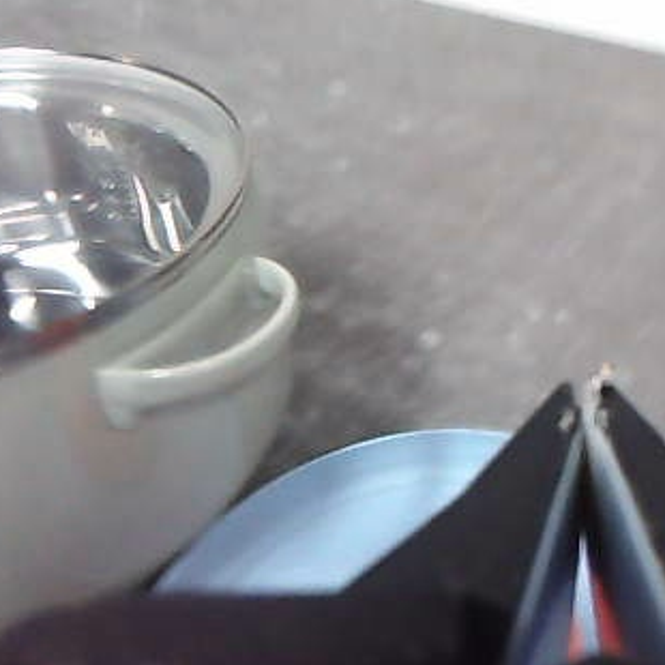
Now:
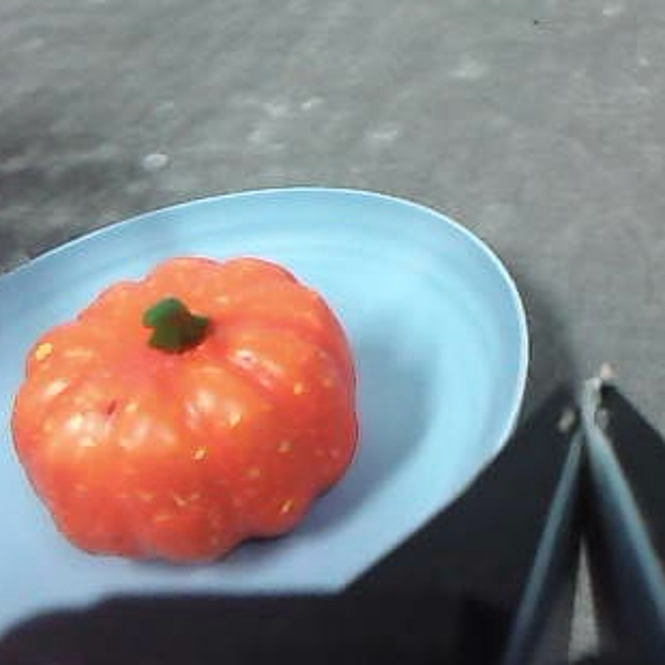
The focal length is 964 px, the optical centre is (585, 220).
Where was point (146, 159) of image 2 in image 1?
[422, 335]
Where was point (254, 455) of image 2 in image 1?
out of view
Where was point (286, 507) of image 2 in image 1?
out of view
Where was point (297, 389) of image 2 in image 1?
out of view
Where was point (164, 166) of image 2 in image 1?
[435, 347]
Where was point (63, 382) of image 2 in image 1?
hidden
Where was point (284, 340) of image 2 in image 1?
hidden
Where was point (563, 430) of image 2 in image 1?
on the gripper
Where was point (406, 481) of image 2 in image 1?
out of view
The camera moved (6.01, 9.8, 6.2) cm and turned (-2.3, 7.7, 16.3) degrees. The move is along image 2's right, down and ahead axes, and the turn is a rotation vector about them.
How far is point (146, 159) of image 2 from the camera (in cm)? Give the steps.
In image 1: (422, 335)
Lens distortion: small
Without the rotation = (422, 335) rotated by (2.3, -7.7, -16.3) degrees = (323, 360)
Shift in y = 360 − 159 = 201 px
Pixels from centre = 360 − 220 = 140 px
Depth = (focal length × move down − pixels from centre × move ahead) / shift = (964 × 9.8 − 140 × 6.2) / 201 = (9447.2 − 868) / 201 = 8579.2 / 201 = 42.7 cm
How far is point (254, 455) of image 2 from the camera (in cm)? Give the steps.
In image 1: out of view, so can't triangulate
Estimated depth ≈ 22.6 cm
